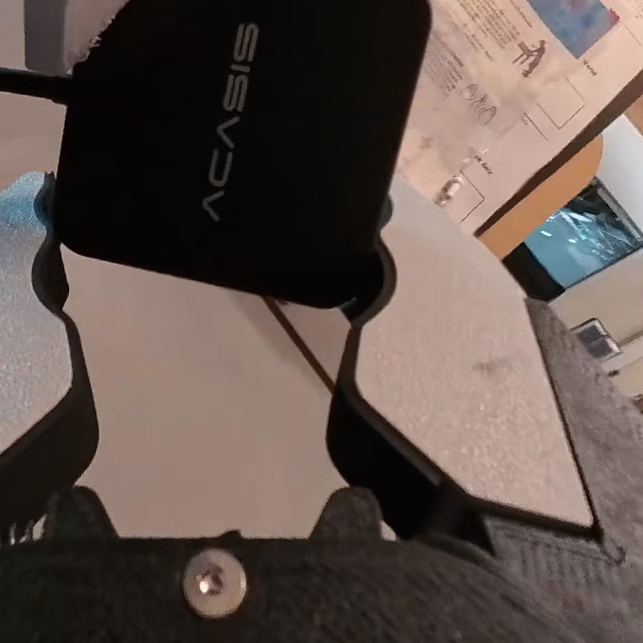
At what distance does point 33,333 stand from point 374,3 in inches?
2.95

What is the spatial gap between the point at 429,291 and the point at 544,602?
4.5 centimetres

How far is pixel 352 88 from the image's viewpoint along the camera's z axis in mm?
88

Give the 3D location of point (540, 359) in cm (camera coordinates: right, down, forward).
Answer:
(3.0, 0.4, 8.8)

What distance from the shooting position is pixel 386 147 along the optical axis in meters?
0.09

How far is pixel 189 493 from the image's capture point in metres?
0.26

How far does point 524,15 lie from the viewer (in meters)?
0.43

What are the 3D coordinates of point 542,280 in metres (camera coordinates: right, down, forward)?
(0.993, -0.236, 2.798)

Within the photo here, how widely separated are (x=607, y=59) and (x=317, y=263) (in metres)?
0.47

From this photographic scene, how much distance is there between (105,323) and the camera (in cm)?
26.0

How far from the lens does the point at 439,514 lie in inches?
2.91

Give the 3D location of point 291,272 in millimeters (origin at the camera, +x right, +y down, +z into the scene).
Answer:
(-6, -10, 102)

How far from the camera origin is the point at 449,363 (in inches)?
3.32

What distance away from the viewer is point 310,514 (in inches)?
13.57

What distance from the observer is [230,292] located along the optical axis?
405 millimetres
